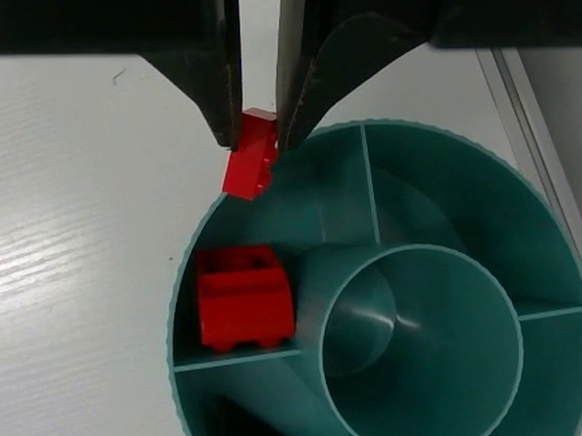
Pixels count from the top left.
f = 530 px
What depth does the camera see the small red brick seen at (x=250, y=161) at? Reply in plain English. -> Approximately 0.142 meters.
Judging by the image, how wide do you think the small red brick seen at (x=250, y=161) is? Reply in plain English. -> I'd estimate 0.011 meters.
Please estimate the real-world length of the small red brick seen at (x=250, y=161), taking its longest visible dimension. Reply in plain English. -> About 0.024 meters, I think.
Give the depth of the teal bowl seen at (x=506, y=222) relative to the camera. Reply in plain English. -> Depth: 0.205 meters.
